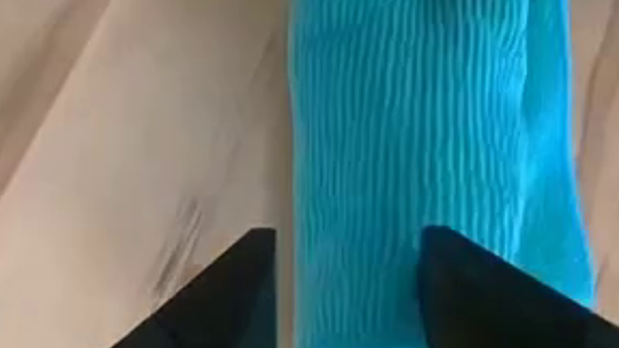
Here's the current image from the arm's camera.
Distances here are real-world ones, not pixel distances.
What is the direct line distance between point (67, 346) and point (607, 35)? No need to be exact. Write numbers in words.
Sixteen centimetres.

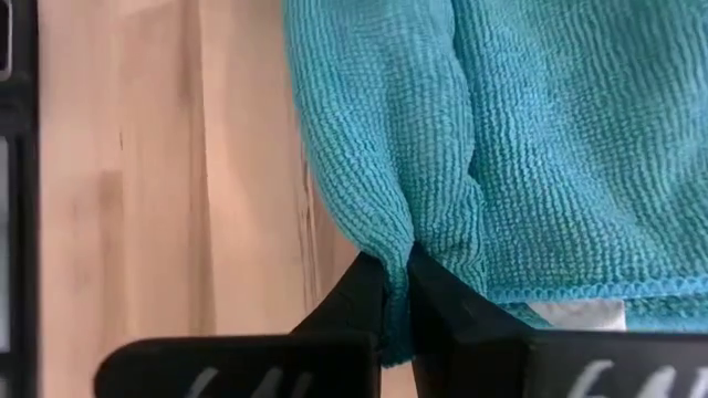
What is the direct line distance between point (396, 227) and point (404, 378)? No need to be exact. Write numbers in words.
Five centimetres.

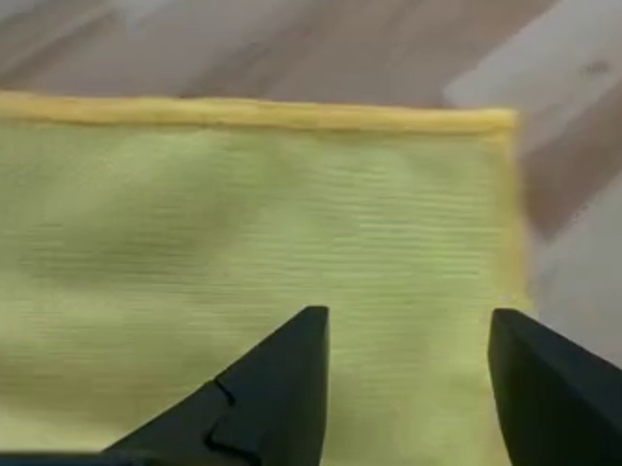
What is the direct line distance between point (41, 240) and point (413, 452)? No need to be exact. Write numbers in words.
Eight centimetres.

